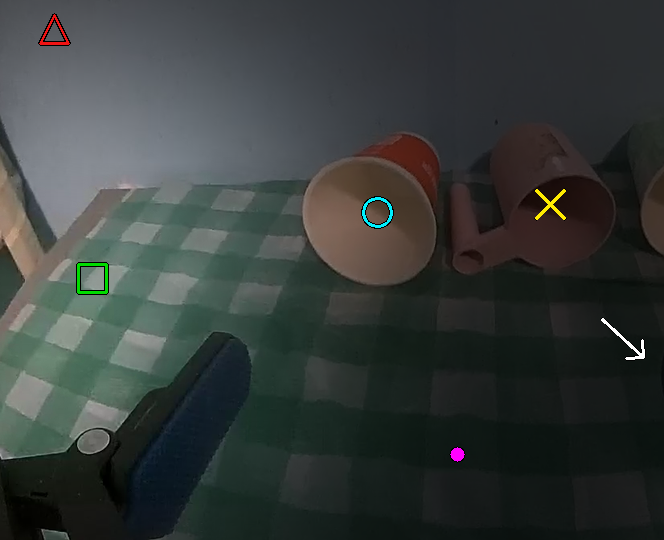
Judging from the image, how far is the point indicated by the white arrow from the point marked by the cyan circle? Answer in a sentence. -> I'd say 0.201 m.
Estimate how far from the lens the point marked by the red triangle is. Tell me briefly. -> 0.404 m or so.
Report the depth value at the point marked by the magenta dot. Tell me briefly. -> Somewhere near 0.226 m.
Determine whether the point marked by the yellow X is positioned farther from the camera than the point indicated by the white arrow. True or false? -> true
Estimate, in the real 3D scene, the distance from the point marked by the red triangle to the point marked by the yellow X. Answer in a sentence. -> I get 0.495 m.
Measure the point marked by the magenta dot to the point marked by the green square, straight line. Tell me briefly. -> About 0.309 m apart.
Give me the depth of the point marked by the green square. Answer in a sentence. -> It's 0.377 m away.
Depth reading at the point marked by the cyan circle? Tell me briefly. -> 0.345 m or so.
